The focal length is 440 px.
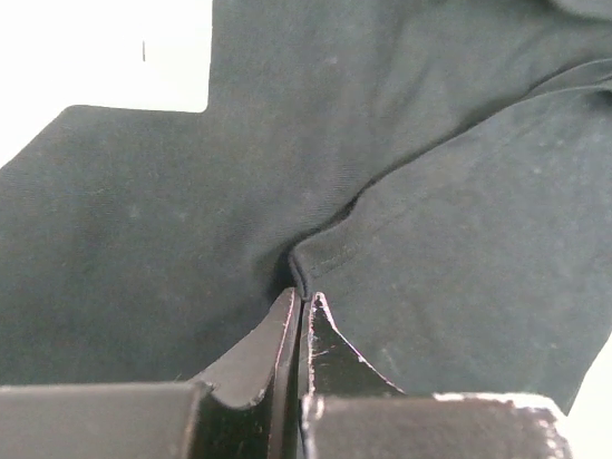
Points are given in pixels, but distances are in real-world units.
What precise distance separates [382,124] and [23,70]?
13.5 cm

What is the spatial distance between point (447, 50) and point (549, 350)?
0.17 meters

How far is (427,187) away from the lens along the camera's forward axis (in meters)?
0.20

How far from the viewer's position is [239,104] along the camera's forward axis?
0.541 ft

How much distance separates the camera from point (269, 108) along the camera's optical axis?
0.17 metres

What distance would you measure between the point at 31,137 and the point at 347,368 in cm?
13.1

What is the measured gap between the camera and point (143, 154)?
0.524 ft

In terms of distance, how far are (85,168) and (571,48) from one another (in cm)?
23.8

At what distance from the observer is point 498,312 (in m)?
0.23

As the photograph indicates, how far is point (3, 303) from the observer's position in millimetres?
150

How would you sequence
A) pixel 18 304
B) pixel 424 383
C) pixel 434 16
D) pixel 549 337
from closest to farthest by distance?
pixel 18 304, pixel 434 16, pixel 424 383, pixel 549 337

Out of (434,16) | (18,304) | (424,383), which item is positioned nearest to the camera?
(18,304)

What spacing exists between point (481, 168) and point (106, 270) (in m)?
0.18

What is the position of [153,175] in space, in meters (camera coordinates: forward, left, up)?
(0.162, 0.056, 0.020)

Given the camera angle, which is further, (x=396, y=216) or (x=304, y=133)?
(x=396, y=216)

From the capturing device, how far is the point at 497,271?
22.3 cm

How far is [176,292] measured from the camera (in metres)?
0.17

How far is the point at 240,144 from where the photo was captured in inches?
6.61

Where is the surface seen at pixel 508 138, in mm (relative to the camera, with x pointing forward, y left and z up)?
(216, -104, 46)

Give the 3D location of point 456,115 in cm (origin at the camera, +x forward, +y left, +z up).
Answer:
(20.4, -7.2, 5.5)

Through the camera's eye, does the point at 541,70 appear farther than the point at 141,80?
Yes

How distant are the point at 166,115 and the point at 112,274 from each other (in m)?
0.06

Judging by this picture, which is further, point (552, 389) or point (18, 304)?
point (552, 389)
